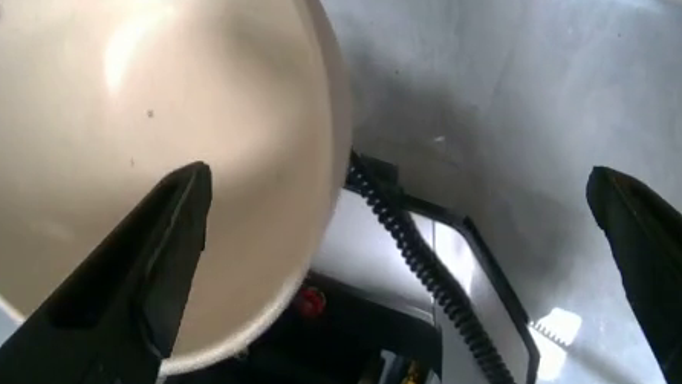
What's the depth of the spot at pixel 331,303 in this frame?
Approximately 536 millimetres.

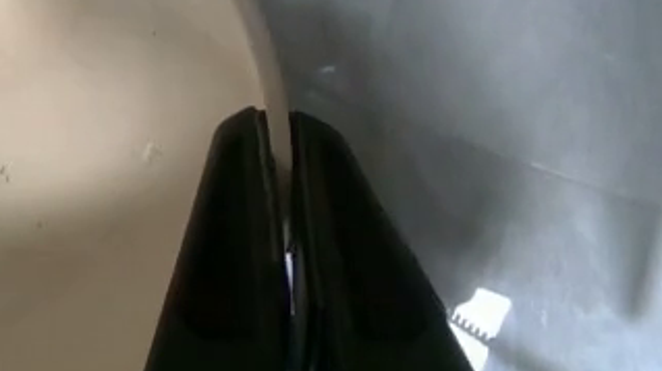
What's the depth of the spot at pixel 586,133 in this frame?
Approximately 705 millimetres.

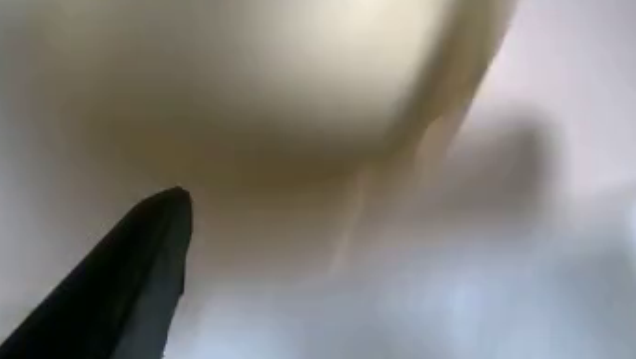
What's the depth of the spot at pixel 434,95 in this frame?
Approximately 202 millimetres.

